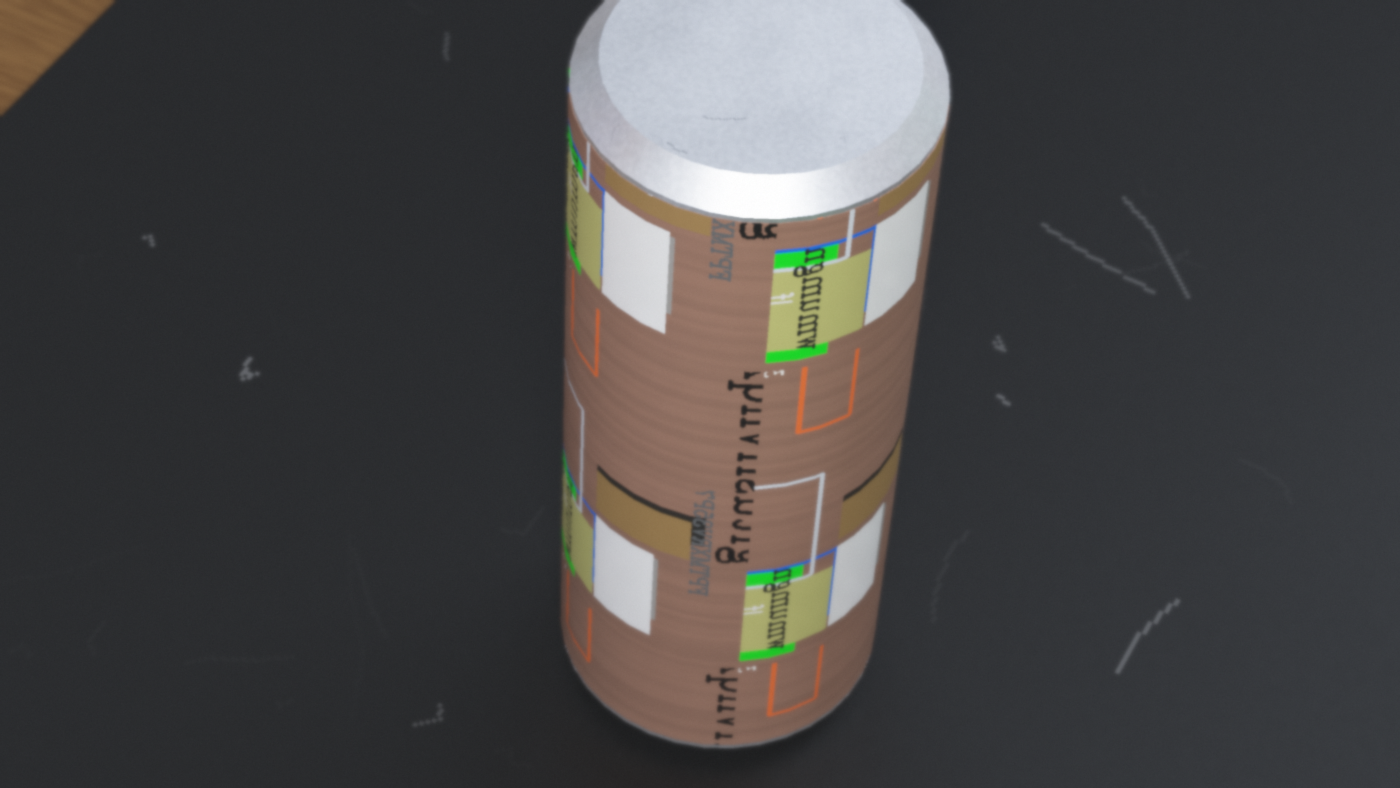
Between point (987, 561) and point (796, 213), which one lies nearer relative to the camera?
point (796, 213)

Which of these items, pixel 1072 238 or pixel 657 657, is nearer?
pixel 657 657

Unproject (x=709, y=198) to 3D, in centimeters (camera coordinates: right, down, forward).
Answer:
(0.1, -2.6, 42.7)

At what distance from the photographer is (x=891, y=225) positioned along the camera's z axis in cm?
43.8

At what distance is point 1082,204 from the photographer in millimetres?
612

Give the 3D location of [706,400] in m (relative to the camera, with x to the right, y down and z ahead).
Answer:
(0.001, 0.001, 0.456)

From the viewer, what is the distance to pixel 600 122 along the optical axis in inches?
17.09

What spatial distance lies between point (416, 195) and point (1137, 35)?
151 millimetres

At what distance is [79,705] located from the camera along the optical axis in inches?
20.76

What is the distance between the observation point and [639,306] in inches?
17.62

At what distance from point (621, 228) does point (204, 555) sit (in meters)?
0.14

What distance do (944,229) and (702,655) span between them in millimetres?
134

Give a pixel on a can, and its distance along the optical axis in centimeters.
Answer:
(739, 349), 44.7 centimeters

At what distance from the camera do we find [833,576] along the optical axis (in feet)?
1.63

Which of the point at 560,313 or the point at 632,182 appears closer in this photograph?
the point at 632,182

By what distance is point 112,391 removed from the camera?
1.874ft

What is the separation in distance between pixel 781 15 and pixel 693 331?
46 mm

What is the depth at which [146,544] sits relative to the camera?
0.55 metres
